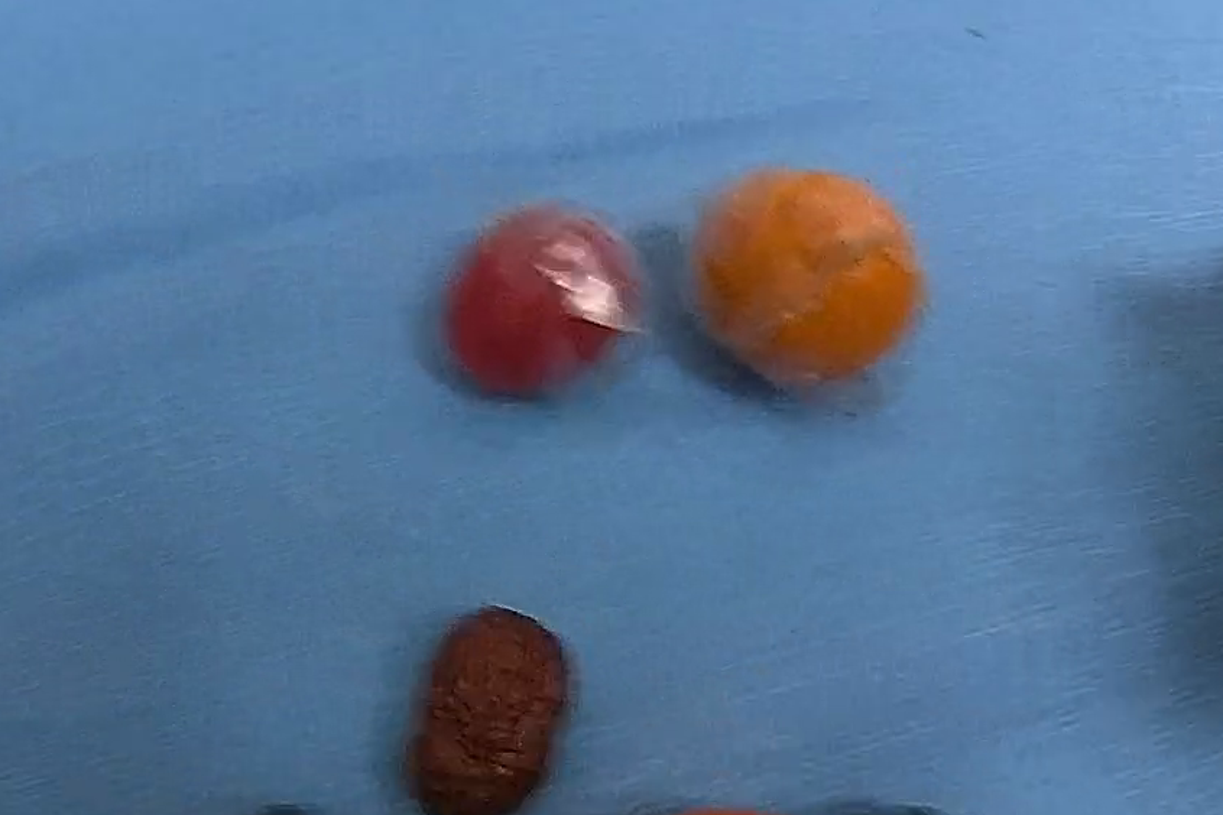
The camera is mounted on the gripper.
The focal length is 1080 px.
Vertical direction in the photo, the wrinkled dark red date to the wrapped orange at pixel <804, 275>: up.
from the camera's view, the wrinkled dark red date is, relative to the wrapped orange at pixel <804, 275>, on the left.
